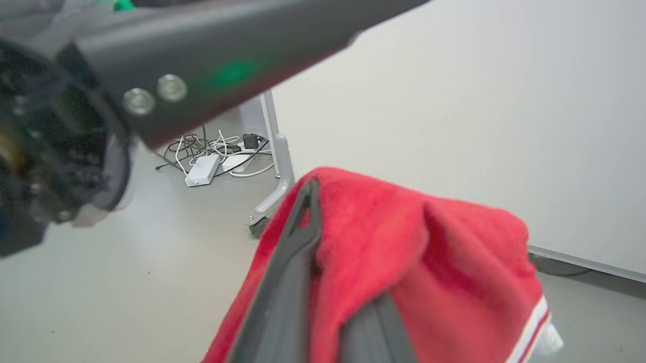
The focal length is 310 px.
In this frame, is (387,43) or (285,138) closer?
(387,43)

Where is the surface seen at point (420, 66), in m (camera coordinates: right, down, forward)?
(0.189, -0.226, 0.591)

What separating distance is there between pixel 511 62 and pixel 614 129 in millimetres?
194

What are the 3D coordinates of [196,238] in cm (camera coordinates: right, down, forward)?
(-38.1, 17.2, 92.8)

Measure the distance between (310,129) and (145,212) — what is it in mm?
701

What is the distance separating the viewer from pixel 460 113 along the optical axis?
0.592 m

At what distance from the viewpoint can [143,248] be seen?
92.1cm

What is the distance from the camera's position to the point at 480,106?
566 mm

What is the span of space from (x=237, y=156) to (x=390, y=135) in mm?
828

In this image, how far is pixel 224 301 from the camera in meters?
0.718

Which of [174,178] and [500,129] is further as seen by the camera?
[174,178]

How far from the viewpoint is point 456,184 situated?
671 millimetres

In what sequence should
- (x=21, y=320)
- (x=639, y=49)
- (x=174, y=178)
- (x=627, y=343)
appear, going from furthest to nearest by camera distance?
(x=174, y=178) → (x=21, y=320) → (x=627, y=343) → (x=639, y=49)

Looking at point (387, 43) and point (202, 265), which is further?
point (202, 265)

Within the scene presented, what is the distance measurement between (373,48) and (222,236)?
0.668 meters

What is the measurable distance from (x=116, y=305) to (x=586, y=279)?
1091 mm

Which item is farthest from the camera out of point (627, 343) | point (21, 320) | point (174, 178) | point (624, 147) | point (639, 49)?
point (174, 178)

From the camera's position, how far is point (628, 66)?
0.423 meters

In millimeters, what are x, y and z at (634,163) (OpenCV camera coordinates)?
(510, -28, 476)

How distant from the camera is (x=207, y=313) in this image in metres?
0.696

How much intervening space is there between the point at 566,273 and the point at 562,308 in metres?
0.100

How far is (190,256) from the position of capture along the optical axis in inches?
33.99

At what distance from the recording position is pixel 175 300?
0.739 meters
